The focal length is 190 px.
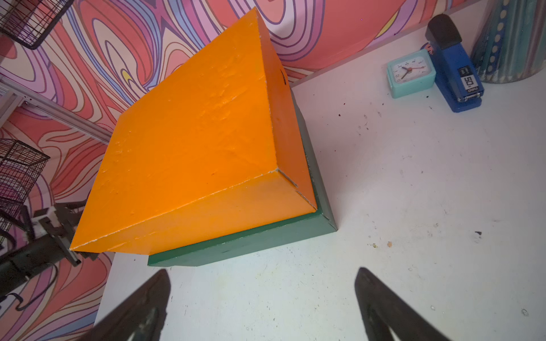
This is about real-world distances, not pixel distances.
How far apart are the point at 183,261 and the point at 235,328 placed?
0.486ft

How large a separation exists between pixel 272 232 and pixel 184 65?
0.29m

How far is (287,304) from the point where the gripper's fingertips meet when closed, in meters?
0.28

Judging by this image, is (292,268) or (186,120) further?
(292,268)

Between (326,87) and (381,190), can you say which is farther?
(326,87)

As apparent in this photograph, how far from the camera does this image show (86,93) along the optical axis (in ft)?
1.98

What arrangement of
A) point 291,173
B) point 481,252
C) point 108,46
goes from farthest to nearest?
point 108,46, point 481,252, point 291,173

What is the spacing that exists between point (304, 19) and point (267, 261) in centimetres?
47.9

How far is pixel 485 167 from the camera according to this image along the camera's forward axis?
268mm

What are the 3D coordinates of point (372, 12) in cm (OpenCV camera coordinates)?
(22.6, -30.8, 39.8)

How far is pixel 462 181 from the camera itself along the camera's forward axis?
0.27 metres

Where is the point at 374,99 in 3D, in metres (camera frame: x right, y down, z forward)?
(0.227, -0.136, 0.390)

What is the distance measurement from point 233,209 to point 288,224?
8.4 centimetres

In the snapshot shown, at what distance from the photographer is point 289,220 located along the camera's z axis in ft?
0.82

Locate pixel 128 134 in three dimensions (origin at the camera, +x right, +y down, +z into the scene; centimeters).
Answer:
(-23.7, -5.8, 33.4)

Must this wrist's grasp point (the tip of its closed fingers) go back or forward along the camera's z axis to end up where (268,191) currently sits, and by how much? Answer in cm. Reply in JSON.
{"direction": "forward", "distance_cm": 8.6}

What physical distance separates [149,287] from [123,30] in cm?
58.4

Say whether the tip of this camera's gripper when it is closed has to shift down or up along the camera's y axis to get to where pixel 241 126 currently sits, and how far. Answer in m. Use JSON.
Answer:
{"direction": "up", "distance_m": 0.092}

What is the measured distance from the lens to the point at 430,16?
1.313 feet

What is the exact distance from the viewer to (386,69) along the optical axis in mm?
374

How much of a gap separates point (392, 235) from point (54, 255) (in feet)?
2.02

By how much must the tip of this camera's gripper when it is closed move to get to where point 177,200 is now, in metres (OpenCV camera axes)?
(-0.089, -0.022, 0.101)

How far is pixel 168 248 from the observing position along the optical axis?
32.5cm

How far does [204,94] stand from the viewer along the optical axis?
0.25 meters

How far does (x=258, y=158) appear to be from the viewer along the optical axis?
0.541 feet

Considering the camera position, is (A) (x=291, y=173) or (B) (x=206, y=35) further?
(B) (x=206, y=35)

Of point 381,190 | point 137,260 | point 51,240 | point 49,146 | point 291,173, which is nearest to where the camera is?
point 291,173
